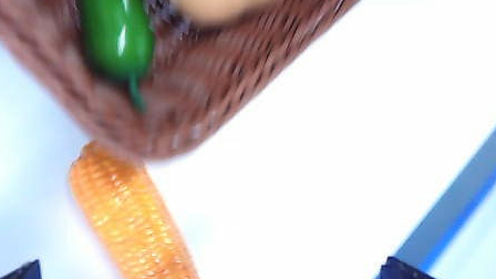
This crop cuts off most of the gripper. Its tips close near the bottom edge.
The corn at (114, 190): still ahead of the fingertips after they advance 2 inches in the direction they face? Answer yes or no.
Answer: Yes
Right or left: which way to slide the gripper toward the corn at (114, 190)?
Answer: left
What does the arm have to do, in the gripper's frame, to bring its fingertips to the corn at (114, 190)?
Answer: 2.1 inches to the left / 1.3 inches down / 5.5 inches forward
